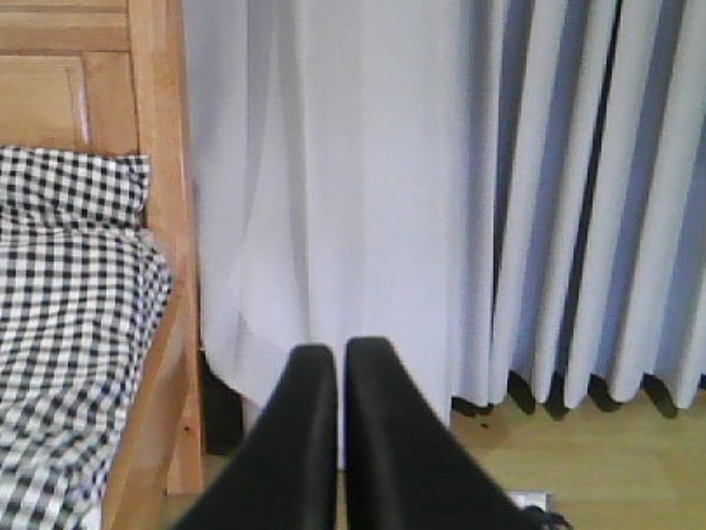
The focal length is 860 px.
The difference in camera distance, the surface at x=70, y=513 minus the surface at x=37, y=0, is -0.375 metres.
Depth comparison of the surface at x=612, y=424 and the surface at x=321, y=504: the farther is the surface at x=612, y=424.
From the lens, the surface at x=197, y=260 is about 1.267 metres away.
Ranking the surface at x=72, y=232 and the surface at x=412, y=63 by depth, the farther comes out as the surface at x=412, y=63.
